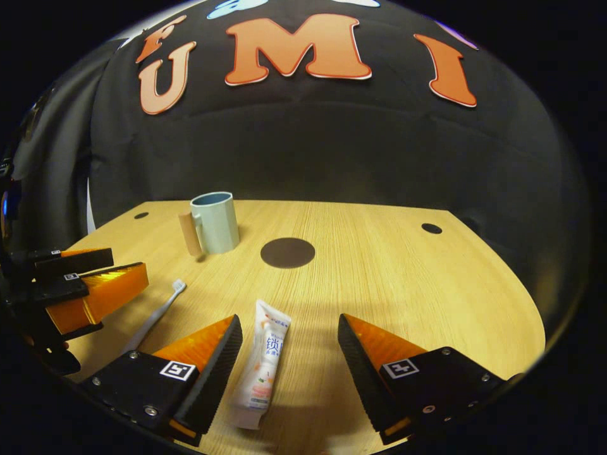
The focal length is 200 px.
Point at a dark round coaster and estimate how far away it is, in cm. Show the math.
Pixel: (288, 251)
Edges: (260, 253), (314, 253)
Apparent span = 314 - 260 = 54 px
True span ~ 9.0 cm
Distance = focal length * true span / apparent span = 200 * 9.0 / 54 = 33.3 cm
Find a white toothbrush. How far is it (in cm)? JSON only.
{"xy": [179, 285], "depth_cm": 26.5}
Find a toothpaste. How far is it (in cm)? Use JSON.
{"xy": [263, 367], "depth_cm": 13.9}
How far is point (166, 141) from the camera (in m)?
0.510
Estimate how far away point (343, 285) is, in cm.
26.1
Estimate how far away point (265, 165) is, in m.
0.503
